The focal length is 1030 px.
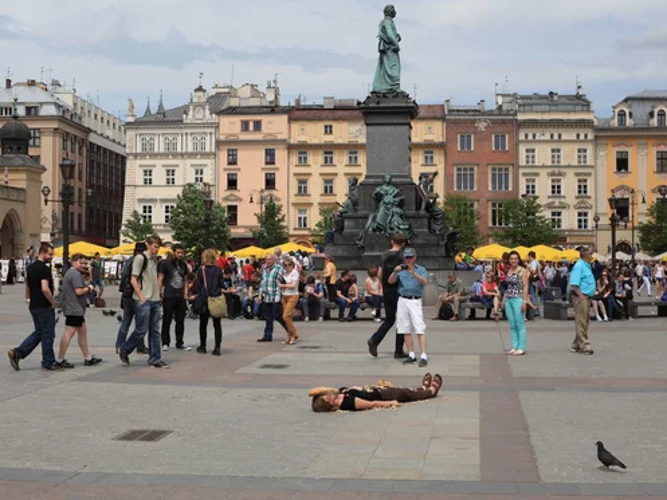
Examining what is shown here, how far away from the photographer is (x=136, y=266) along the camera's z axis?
1462 cm

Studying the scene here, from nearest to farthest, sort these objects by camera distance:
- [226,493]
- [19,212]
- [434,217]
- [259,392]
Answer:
[226,493] → [259,392] → [434,217] → [19,212]

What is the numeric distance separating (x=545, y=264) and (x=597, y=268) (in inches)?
901

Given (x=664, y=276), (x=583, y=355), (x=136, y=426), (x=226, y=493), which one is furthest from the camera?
(x=664, y=276)

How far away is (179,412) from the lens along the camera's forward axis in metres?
10.5

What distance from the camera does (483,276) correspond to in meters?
29.9

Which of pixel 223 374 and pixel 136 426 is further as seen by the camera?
pixel 223 374

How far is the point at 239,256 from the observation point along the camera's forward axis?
171ft

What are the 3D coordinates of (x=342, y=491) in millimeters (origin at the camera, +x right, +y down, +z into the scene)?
(65, 1678, 7134)

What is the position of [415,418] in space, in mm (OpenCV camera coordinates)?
(804, 1661, 10101)

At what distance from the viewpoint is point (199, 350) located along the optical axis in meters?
16.9

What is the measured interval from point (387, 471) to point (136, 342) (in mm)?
7699

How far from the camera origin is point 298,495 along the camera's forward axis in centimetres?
702

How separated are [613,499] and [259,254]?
46334 millimetres

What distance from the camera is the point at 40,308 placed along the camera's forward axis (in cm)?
1393

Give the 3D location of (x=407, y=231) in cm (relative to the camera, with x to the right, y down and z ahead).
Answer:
(229, -58, 3195)

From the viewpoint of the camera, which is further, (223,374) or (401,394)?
(223,374)

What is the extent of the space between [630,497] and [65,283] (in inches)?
366

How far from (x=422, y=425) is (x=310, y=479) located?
7.98 feet

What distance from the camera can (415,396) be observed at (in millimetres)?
11119

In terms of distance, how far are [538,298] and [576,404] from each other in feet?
72.9

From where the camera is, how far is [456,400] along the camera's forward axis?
11357mm

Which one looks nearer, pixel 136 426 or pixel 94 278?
pixel 136 426
